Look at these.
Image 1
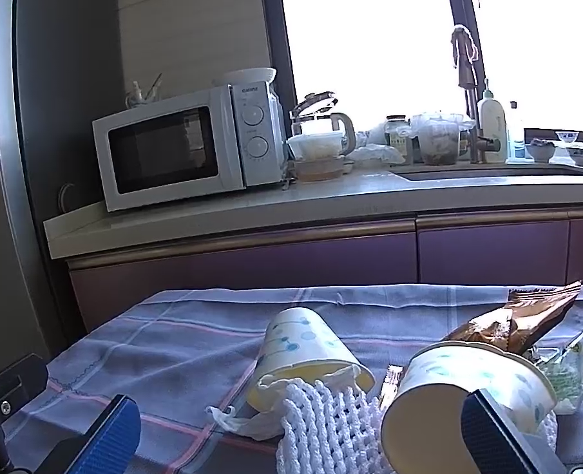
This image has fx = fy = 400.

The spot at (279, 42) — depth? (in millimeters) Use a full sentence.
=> From where the picture was taken, the spot at (279, 42) is about 1258 mm away.
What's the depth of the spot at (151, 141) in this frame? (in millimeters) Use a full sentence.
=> The distance between the lens and the spot at (151, 141) is 902 mm.
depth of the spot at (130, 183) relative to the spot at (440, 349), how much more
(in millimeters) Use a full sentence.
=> The depth of the spot at (130, 183) exceeds that of the spot at (440, 349) by 736 mm.
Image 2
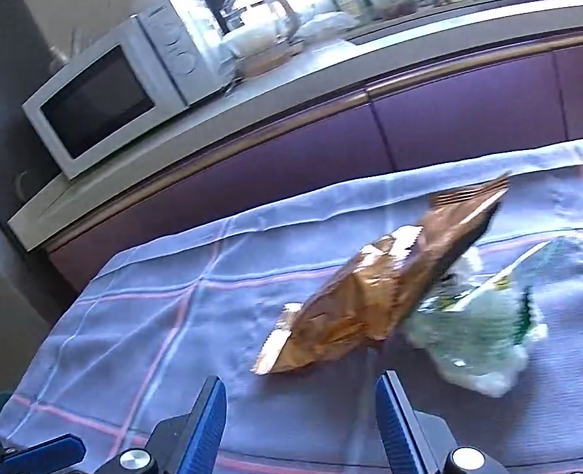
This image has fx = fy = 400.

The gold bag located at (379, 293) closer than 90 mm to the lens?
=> No
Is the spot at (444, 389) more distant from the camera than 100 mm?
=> Yes
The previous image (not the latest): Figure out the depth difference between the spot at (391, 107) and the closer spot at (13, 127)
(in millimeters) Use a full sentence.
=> Along the optical axis, the spot at (391, 107) is offset behind the spot at (13, 127) by 633 mm.
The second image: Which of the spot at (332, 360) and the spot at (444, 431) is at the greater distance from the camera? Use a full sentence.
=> Of the spot at (332, 360) and the spot at (444, 431), the more remote from the camera is the spot at (332, 360).
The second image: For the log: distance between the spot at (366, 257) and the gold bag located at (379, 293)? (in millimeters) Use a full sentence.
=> The straight-line distance between the spot at (366, 257) and the gold bag located at (379, 293) is 27 mm.
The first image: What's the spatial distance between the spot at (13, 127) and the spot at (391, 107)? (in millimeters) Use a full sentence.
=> Going straight from the spot at (13, 127) to the spot at (391, 107) covers 1139 mm.
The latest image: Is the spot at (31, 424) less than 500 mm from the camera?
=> Yes
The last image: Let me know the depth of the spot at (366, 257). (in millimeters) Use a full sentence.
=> Measured from the camera, the spot at (366, 257) is 204 mm away.
